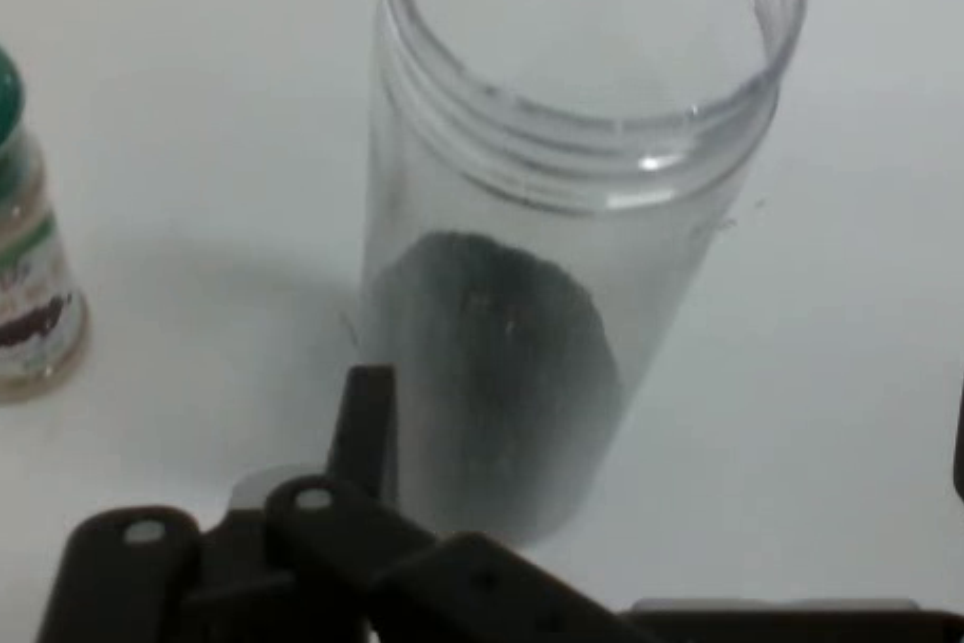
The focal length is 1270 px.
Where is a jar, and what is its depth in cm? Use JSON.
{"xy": [580, 157], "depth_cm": 17.5}
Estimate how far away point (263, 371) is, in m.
0.339
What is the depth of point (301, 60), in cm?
39.1
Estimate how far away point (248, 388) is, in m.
0.336
